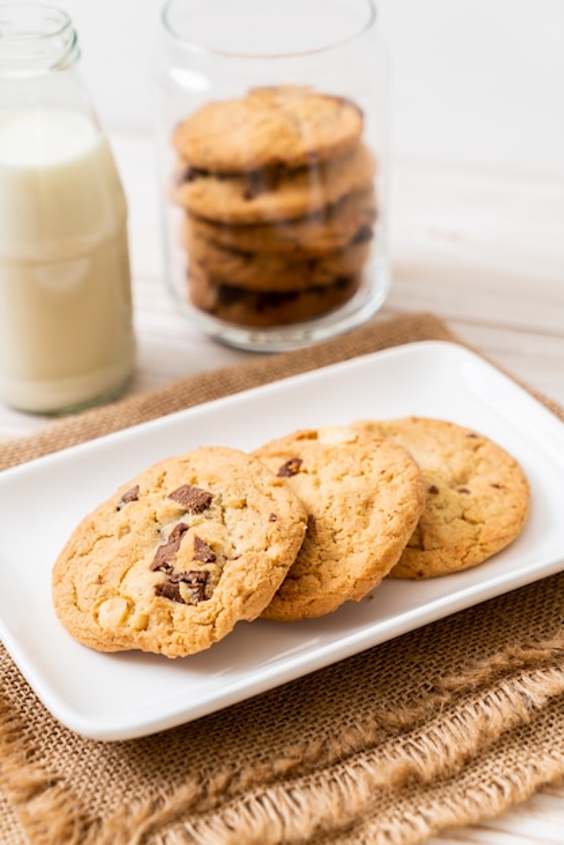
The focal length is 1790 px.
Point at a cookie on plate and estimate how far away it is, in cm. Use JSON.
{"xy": [180, 555], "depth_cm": 54.6}
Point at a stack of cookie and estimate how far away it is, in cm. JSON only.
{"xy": [275, 205], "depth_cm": 67.5}
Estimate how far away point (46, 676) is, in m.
0.535
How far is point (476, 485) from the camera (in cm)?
59.1
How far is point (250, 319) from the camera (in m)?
0.714
